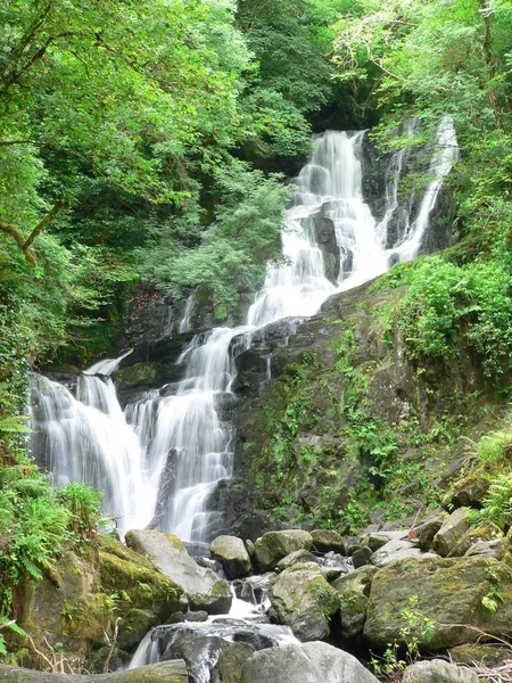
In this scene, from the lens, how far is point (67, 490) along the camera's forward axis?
6746mm

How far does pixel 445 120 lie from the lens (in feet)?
51.2

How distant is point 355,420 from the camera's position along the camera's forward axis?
38.5 feet

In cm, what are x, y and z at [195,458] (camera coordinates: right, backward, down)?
(-131, -1271, 250)

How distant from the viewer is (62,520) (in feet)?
20.1

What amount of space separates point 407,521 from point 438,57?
34.6 ft

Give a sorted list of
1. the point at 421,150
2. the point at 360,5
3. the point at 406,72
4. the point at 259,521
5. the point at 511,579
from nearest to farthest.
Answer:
the point at 511,579 → the point at 259,521 → the point at 406,72 → the point at 421,150 → the point at 360,5

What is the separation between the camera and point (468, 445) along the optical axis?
10.5 meters

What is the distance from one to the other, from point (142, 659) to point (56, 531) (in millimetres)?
1850

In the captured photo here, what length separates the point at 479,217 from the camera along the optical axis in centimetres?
1305

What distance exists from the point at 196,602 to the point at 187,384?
7.33 meters

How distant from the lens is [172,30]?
662 centimetres

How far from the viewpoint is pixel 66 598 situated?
5.95 m

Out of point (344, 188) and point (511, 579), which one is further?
point (344, 188)

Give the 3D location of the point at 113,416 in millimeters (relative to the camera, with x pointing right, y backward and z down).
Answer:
(-3250, -13477, 1696)

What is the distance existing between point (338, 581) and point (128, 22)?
22.8ft

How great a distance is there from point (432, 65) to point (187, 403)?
32.3 feet

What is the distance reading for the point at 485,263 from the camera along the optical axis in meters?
12.7

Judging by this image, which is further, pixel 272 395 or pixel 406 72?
pixel 406 72

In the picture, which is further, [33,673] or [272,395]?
[272,395]

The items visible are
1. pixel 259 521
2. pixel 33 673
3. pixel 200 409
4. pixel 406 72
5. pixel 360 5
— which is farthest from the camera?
pixel 360 5

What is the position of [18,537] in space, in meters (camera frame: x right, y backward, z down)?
(-2.24, -5.59, 1.85)

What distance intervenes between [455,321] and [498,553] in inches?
234
